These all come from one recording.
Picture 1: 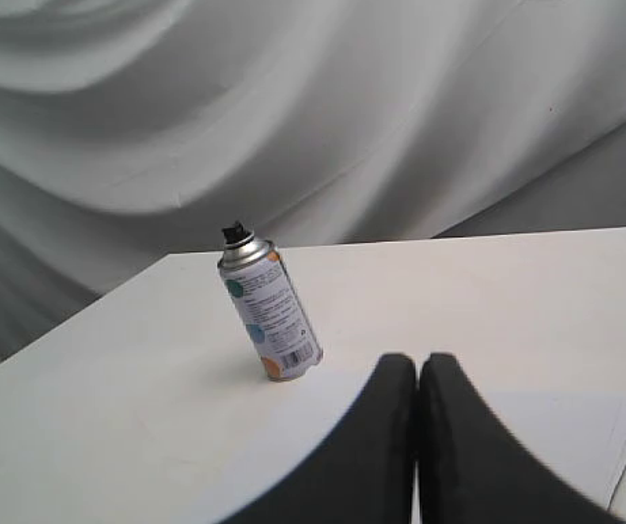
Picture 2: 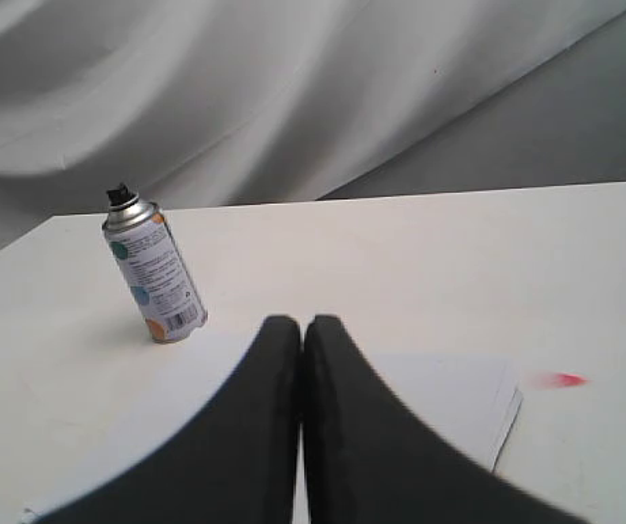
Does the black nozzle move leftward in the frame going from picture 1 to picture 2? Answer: yes
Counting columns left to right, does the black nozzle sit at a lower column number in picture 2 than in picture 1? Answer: yes
